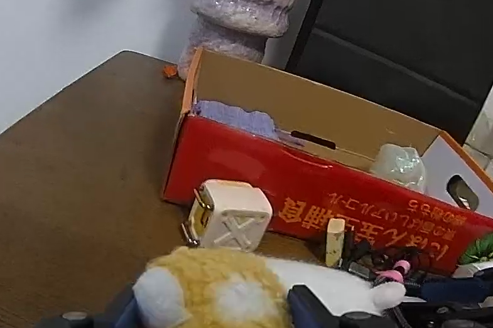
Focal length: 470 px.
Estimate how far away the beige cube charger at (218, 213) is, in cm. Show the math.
Real size ≈ 5.4 cm
Opposite edges: (190, 211), (270, 218)
Size in pixels = √((270 − 190)² + (218 − 211)²) = 80 px
Depth = focal length × real size / size in pixels = 470 × 5.4 / 80 = 31.7 cm
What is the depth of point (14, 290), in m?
0.225
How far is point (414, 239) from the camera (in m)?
0.349
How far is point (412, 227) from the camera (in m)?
0.343
